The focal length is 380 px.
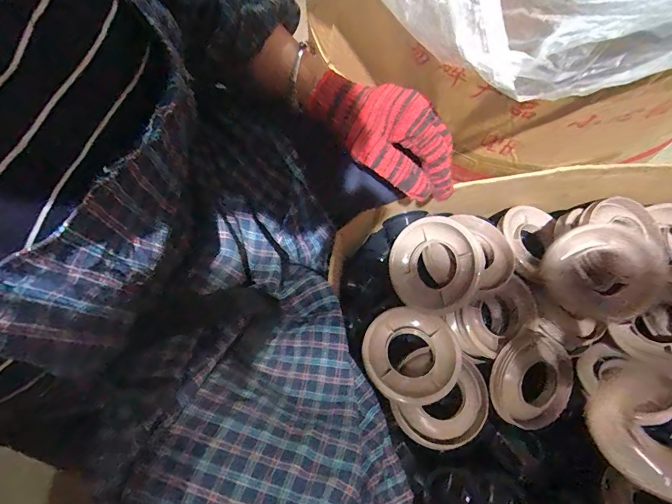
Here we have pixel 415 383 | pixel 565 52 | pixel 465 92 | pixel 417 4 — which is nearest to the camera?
pixel 565 52

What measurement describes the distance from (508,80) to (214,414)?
343mm

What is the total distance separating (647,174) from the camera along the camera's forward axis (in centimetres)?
48.9

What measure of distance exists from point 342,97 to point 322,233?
0.565ft

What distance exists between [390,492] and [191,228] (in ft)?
1.061

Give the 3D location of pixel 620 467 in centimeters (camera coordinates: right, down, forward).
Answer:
(24.5, 18.5, 32.2)

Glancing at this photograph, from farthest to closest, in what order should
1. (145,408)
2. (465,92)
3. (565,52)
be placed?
(465,92) > (145,408) > (565,52)

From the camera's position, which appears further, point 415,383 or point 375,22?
point 415,383

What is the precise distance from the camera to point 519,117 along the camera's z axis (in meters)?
0.380

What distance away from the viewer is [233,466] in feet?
1.019

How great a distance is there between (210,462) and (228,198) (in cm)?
25.4

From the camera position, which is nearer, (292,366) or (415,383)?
(292,366)

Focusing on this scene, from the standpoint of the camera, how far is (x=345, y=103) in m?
0.356

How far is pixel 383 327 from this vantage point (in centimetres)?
52.0

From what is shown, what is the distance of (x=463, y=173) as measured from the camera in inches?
20.40

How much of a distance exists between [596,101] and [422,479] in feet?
1.467

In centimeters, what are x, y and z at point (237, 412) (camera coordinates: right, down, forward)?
(-8.7, 14.3, 34.2)

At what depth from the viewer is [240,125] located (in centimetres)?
39.6

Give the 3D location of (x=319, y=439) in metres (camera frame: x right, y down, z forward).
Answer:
(-0.015, 0.171, 0.348)

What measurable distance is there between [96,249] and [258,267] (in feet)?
0.735

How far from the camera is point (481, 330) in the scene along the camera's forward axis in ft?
1.748

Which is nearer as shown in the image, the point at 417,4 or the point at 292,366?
the point at 417,4

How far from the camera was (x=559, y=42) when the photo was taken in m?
0.234
